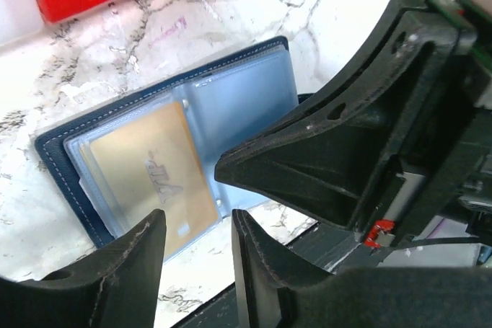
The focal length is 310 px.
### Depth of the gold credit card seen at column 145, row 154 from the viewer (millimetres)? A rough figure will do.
167

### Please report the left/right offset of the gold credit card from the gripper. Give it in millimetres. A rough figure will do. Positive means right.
-30

